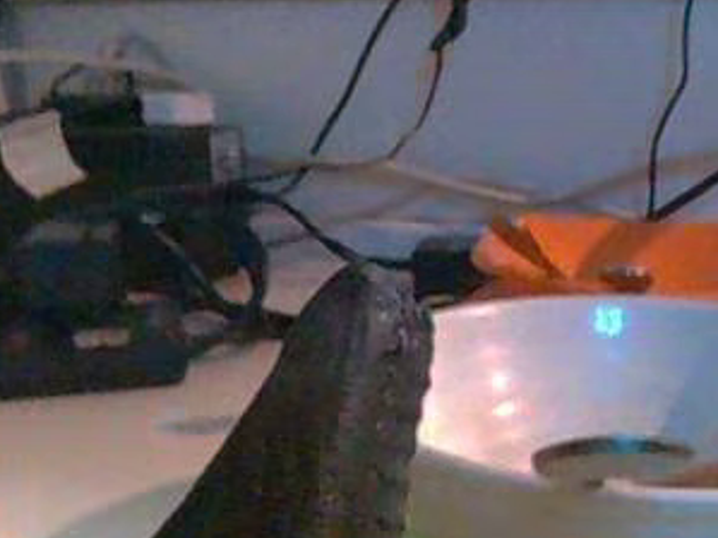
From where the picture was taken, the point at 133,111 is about 65.1 centimetres away.
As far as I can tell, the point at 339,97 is 68.2 centimetres from the camera.
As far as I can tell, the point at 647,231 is 51.4 centimetres from the camera.
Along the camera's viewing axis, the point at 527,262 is 46.5 centimetres out.
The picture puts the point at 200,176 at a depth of 64.0 centimetres.
